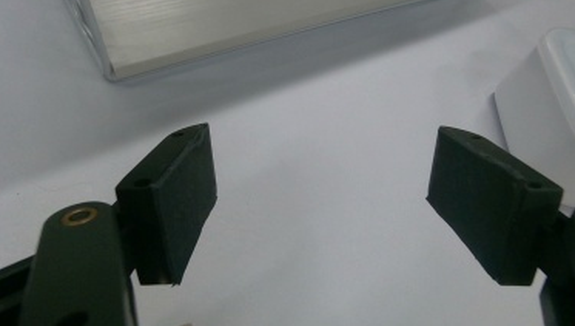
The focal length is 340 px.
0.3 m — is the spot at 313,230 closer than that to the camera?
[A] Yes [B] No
A
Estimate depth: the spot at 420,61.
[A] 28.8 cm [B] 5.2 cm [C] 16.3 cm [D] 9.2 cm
A
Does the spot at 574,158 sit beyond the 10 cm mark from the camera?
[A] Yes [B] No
A
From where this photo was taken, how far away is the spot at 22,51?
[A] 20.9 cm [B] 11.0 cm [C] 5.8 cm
A
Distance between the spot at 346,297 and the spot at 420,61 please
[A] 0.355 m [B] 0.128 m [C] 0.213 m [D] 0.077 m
C
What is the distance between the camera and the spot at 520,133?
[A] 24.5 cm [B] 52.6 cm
A
